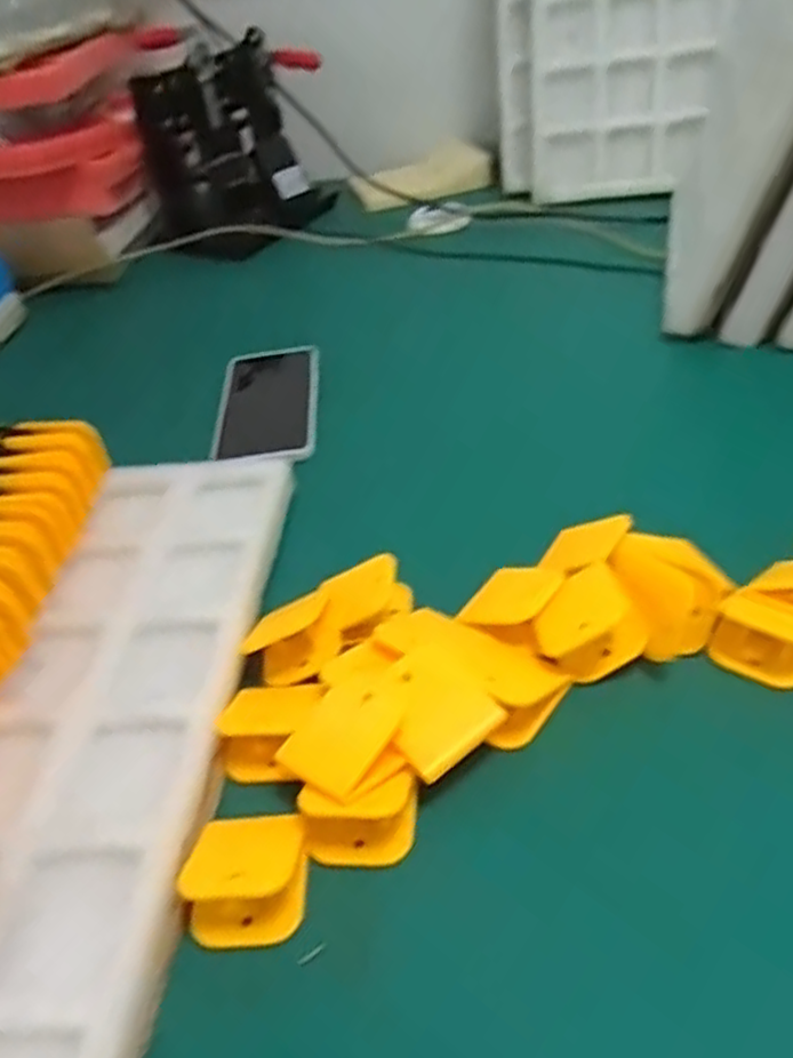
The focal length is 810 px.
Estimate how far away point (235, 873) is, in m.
0.329
